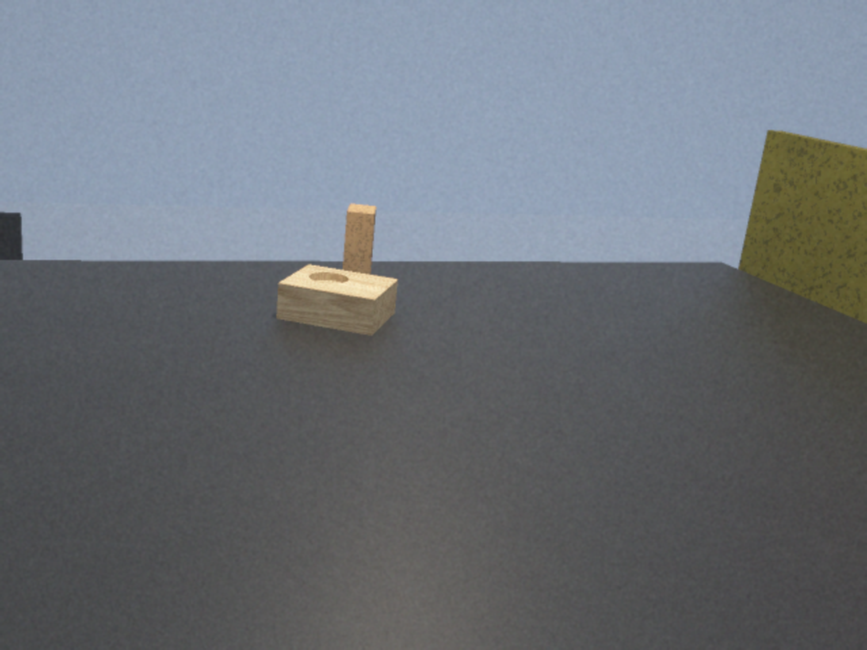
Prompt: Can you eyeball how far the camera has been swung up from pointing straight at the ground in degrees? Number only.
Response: 72

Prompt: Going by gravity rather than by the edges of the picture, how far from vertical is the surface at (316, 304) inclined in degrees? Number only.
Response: 0

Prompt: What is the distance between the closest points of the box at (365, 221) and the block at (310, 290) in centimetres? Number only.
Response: 3

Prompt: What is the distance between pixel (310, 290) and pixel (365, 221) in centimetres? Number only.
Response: 10

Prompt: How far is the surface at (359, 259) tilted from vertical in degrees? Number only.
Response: 0

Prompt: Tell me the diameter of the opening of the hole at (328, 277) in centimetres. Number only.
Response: 3

